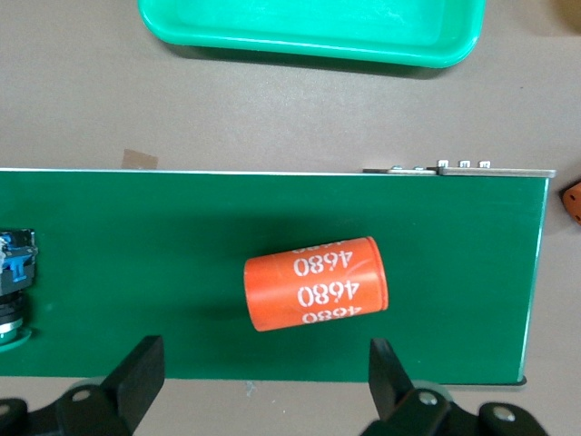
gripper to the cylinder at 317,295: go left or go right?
Right.
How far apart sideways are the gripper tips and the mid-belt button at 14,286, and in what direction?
Left 16.9cm.
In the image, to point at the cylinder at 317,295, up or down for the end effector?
Up.
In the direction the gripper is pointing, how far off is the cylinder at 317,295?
~3.4cm.
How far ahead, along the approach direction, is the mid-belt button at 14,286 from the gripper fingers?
~6.4cm.
